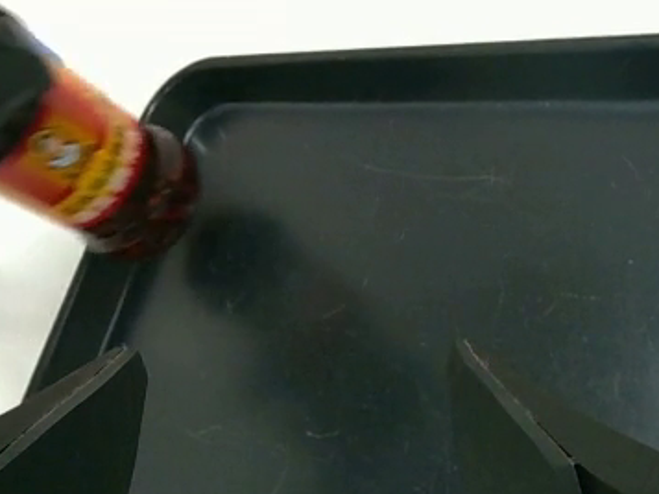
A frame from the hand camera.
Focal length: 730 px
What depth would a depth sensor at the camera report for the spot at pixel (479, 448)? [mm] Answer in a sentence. I'd say 121 millimetres.
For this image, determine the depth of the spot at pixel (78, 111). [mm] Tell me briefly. 276 millimetres.
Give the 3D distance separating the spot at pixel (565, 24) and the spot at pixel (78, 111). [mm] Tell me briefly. About 209 millimetres apart.
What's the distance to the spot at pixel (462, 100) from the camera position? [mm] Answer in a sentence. It's 327 millimetres away.
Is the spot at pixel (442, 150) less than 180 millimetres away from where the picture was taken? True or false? False.
